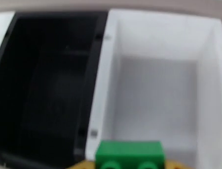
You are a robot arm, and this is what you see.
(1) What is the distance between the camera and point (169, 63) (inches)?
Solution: It's about 10.1 inches away.
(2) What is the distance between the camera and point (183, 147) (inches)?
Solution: It's about 8.5 inches away.
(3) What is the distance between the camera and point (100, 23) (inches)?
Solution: It's about 7.8 inches away.
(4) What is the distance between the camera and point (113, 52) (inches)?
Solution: It's about 7.5 inches away.
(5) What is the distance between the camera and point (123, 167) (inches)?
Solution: It's about 3.3 inches away.
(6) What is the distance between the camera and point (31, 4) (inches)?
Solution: It's about 13.2 inches away.
